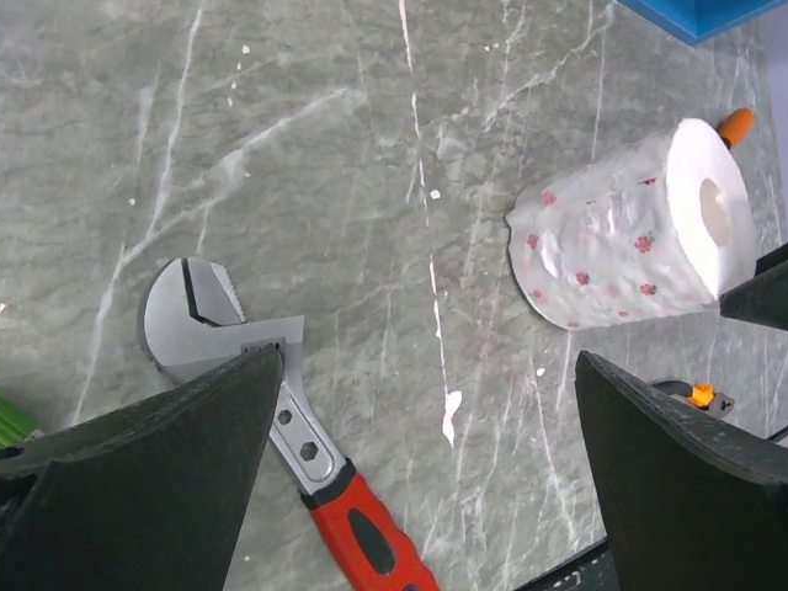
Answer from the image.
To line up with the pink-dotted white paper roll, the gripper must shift right.
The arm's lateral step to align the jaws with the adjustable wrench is 9.9 centimeters left.
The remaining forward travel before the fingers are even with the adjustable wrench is 4.7 centimeters.
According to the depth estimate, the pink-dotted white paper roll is 28.7 centimeters from the camera.
